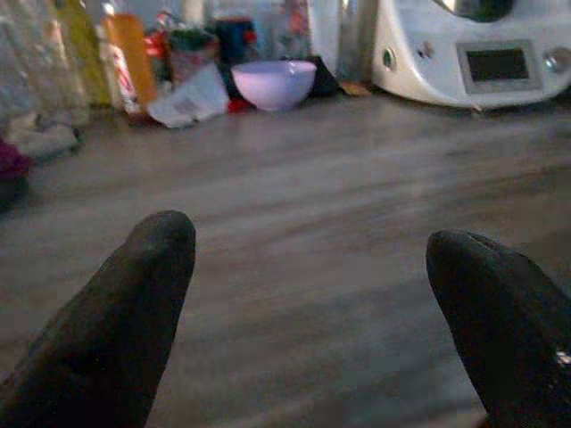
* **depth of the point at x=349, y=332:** 190 mm
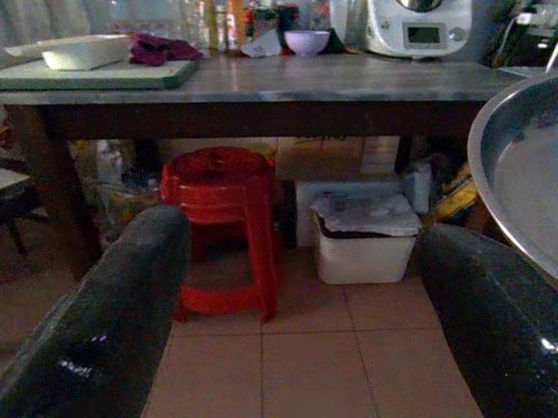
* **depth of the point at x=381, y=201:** 1177 mm
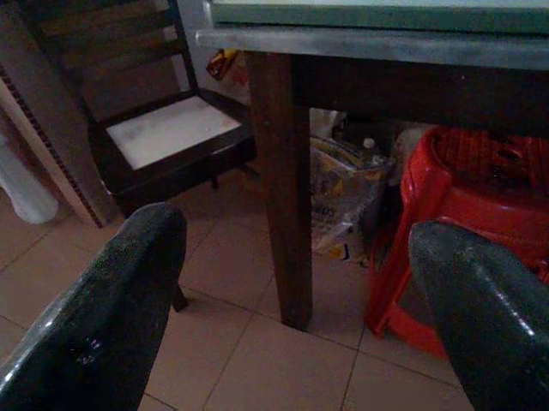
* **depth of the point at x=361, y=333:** 850 mm
